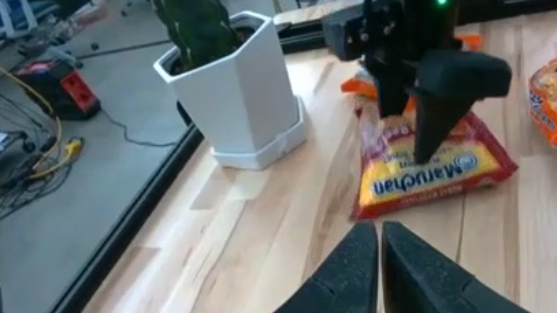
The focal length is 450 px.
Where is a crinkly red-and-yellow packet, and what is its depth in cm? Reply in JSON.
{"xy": [468, 164], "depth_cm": 38.8}
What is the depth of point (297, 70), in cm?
68.1
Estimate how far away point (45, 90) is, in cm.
302.9
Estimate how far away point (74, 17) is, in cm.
492.9
